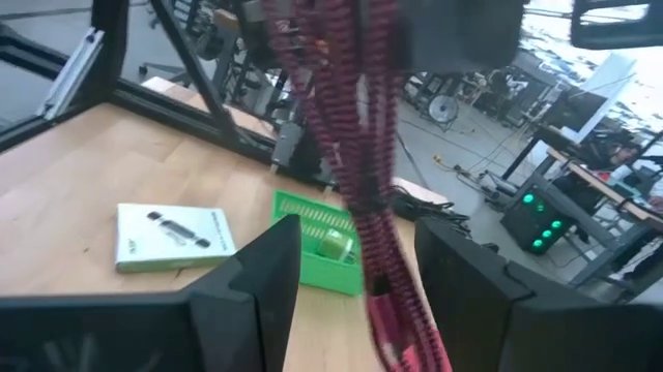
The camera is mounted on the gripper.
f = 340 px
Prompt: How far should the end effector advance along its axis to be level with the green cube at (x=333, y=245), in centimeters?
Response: 29.6 centimeters

